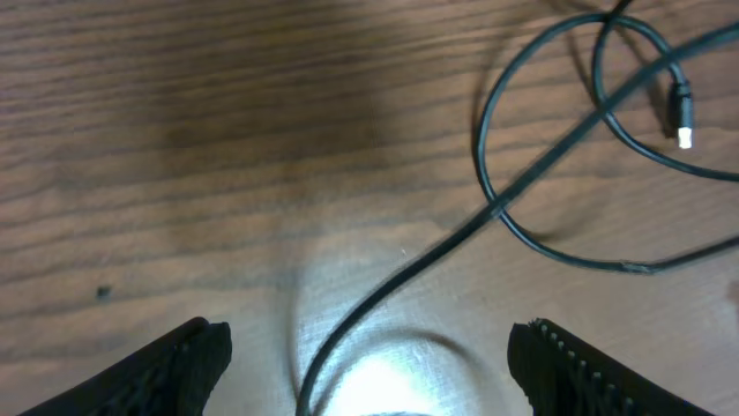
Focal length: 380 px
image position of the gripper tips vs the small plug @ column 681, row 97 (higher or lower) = lower
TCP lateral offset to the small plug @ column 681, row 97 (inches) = 6 to the right
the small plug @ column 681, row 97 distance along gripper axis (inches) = 5
